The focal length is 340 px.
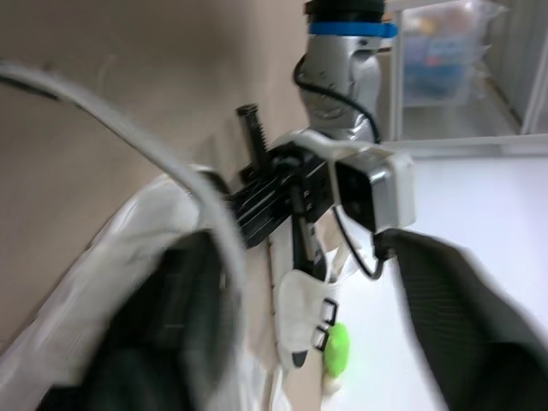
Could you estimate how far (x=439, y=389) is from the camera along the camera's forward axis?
7.2 cm

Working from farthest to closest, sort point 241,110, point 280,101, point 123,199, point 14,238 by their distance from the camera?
1. point 280,101
2. point 241,110
3. point 123,199
4. point 14,238

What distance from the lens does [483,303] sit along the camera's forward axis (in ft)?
0.212

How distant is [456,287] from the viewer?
6.9cm

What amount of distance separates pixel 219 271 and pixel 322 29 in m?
0.223

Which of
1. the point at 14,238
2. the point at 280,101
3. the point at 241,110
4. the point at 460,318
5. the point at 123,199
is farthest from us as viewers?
the point at 280,101

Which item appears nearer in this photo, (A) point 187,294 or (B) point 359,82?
(A) point 187,294

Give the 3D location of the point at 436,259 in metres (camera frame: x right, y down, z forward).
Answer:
(0.038, 0.013, 0.078)

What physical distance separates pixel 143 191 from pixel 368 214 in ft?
0.404

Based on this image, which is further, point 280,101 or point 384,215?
point 280,101

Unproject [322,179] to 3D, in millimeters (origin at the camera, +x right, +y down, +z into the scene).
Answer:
(32, -18, 225)

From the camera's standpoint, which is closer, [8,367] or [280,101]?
[8,367]

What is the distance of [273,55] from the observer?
32.5cm

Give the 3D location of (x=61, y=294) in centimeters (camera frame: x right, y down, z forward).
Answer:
(-7.7, 3.2, 11.9)

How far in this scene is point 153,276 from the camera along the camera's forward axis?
7.3cm

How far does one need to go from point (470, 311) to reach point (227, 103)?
0.209 metres

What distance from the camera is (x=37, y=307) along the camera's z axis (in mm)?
111

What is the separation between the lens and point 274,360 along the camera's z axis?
1.243ft

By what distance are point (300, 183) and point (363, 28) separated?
12.3 cm

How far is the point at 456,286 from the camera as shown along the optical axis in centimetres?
7.0

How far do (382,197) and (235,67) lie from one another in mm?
148

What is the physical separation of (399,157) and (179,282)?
151mm

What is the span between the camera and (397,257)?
9.8 centimetres
